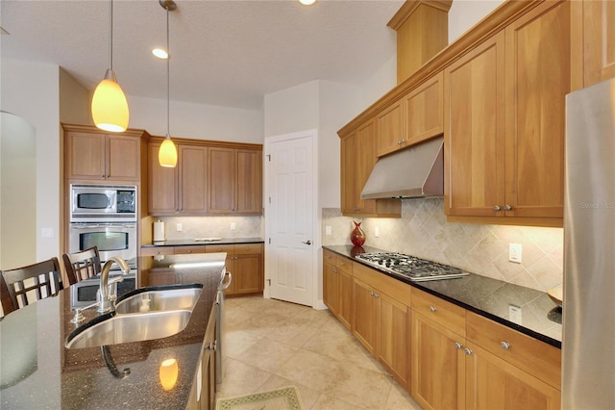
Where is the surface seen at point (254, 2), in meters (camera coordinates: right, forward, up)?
(-0.47, 2.29, 1.76)

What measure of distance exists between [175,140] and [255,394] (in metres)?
3.54

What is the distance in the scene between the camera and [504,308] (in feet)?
4.35

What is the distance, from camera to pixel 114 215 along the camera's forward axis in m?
3.54

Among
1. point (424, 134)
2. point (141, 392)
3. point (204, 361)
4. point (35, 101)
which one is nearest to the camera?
point (141, 392)

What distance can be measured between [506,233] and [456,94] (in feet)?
3.21

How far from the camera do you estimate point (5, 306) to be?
1.35 m

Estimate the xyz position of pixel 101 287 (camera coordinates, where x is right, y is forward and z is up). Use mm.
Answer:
(-1000, 1272, -398)

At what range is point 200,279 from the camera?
1.79 m

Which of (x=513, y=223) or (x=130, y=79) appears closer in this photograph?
(x=513, y=223)

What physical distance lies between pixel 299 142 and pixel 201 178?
1720 millimetres

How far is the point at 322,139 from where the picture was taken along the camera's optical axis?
3701mm

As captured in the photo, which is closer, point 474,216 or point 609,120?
point 609,120

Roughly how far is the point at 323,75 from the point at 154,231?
351 centimetres

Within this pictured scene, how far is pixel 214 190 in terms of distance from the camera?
14.1 ft

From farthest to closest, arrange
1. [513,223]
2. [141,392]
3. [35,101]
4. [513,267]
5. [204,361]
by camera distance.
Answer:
[35,101], [513,267], [513,223], [204,361], [141,392]

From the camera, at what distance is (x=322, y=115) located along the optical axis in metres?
3.71

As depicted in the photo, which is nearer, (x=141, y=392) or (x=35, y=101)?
(x=141, y=392)

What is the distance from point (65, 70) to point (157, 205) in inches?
80.3

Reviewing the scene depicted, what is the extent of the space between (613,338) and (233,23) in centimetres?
323

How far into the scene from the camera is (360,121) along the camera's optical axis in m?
3.07

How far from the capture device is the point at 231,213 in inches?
173

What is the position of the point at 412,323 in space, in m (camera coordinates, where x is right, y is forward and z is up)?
(0.74, 1.84, -0.83)
